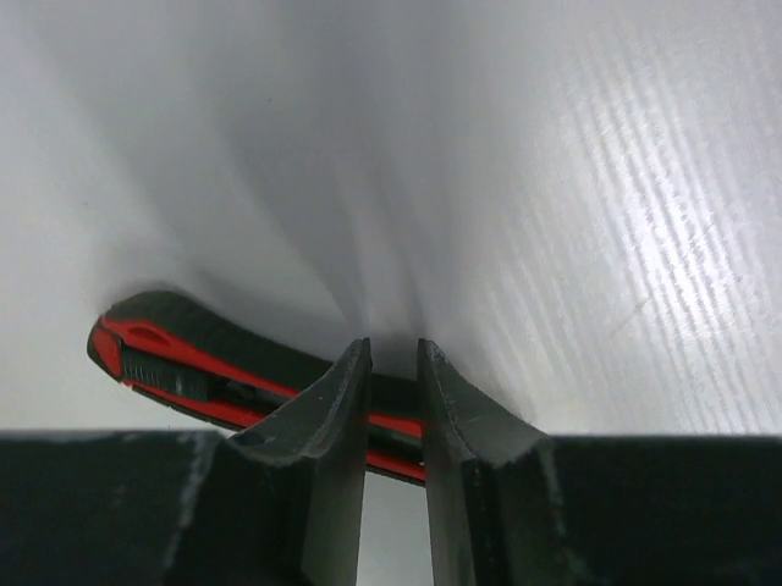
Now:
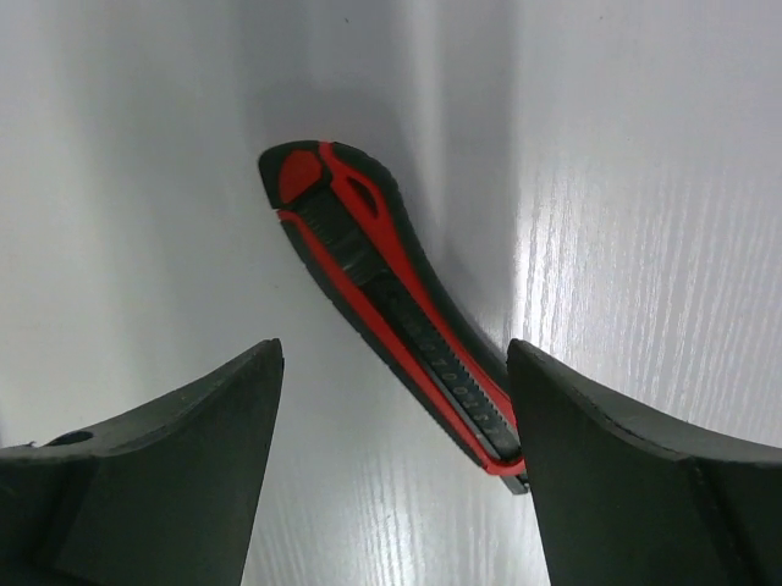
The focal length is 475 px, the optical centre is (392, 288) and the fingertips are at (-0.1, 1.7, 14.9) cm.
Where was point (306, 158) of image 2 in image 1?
[99, 333]
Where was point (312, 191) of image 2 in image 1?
[120, 353]
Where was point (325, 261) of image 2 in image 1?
[164, 394]
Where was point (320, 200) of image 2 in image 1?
[128, 356]
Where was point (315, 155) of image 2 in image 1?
[101, 328]
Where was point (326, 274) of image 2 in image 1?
[172, 401]
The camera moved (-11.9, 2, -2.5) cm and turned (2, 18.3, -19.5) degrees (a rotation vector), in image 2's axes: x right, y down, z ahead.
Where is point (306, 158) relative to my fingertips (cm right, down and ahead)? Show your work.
Same point in image 1: (99, 333)
Lens distortion: small
Corrected for the turn = (99, 333) rotated by (-2, -18.3, 19.5) degrees = (-171, 202)
Parallax in x = -171 - 306 = -477 px
Pixels from centre = -171 - 392 = -563 px
Depth = (focal length * move right - pixels from centre * move ahead) / parallax = (475 * (-11.9) - (-563) * (-2.5)) / (-477) = (-5652.5 - 1407.5) / (-477) = -7060 / (-477) = 14.8 cm
Right of the camera = (x - centre x) * depth / focal length = (306 - 392) * 14.8 / 475 = -2.7 cm
Down from the camera = (y - centre y) * depth / focal length = (158 - 288) * 14.8 / 475 = -4.1 cm
From the fingertips = (right, down, depth) - fingertips = (-2.7, -4.1, 14.8) - (-0.1, 1.7, 14.9) = (-2.6, -5.8, -0.1) cm
If I closed now, would that point be between the fingertips? no
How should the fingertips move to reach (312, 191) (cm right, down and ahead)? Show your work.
Same point in image 1: (120, 353)
Lens distortion: small
Corrected for the turn = (120, 353) rotated by (-2, -18.3, 19.5) degrees = (-148, 237)
Parallax in x = -148 - 312 = -460 px
Pixels from centre = -148 - 392 = -540 px
Depth = (focal length * move right - pixels from centre * move ahead) / parallax = (475 * (-11.9) - (-540) * (-2.5)) / (-460) = (-5652.5 - 1350) / (-460) = -7002.5 / (-460) = 15.2 cm
Right of the camera = (x - centre x) * depth / focal length = (312 - 392) * 15.2 / 475 = -2.6 cm
Down from the camera = (y - centre y) * depth / focal length = (191 - 288) * 15.2 / 475 = -3.1 cm
From the fingertips = (right, down, depth) - fingertips = (-2.6, -3.1, 15.2) - (-0.1, 1.7, 14.9) = (-2.5, -4.8, 0.3) cm
If I closed now, would that point be between the fingertips? no
